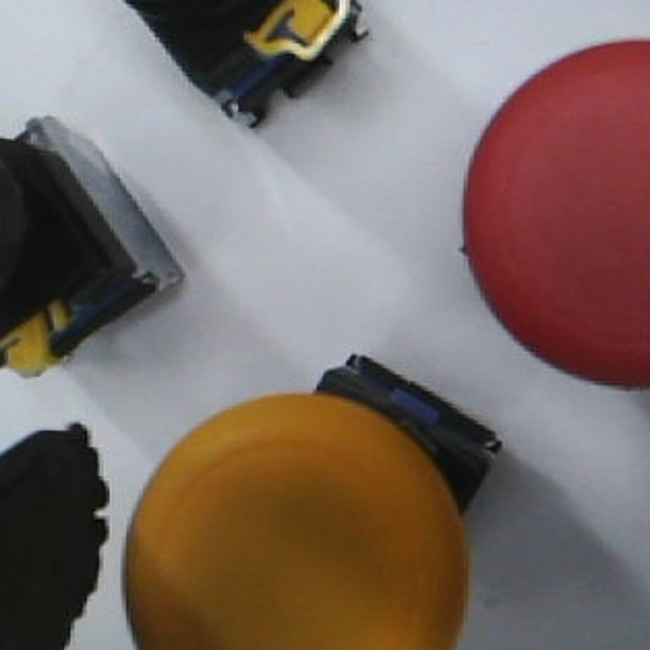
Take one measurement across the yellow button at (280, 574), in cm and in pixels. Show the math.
Real size ≈ 3.8 cm
Edge pixels: (125, 574), (466, 574)
Size in the image = 466 - 125 = 341 px
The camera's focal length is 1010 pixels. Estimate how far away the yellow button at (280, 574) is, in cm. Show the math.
Depth = focal length · real size / size in the image = 1010 · 3.8 / 341 = 11.3 cm
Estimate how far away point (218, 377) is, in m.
0.19
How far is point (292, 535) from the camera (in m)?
0.11
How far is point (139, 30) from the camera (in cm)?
19.6
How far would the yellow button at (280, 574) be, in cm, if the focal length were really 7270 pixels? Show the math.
Depth = focal length · real size / size in the image = 7270 · 3.8 / 341 = 81.0 cm
